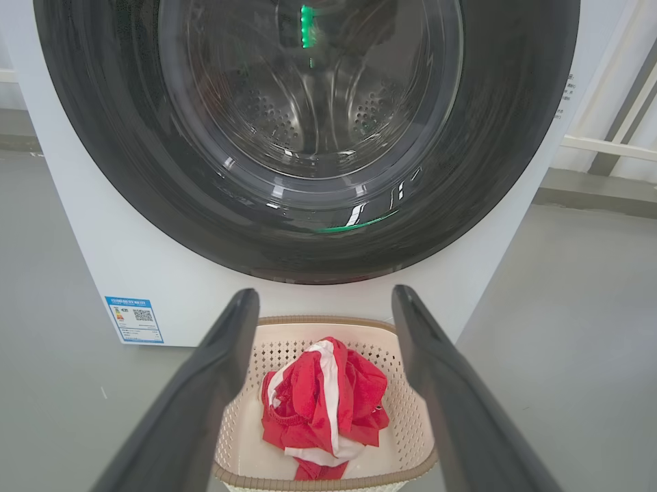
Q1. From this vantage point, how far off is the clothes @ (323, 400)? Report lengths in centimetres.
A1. It's 40.1 cm away.

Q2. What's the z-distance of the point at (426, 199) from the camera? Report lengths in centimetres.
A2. It's 39.3 cm away.

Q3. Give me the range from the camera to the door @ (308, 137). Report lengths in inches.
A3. The door @ (308, 137) sits about 16.6 in away.

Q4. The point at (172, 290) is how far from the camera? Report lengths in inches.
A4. I'd estimate 20.0 in.

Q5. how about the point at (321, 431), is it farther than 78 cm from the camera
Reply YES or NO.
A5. NO.

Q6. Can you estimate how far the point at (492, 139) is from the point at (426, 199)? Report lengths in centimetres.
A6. That's roughly 9.2 cm.

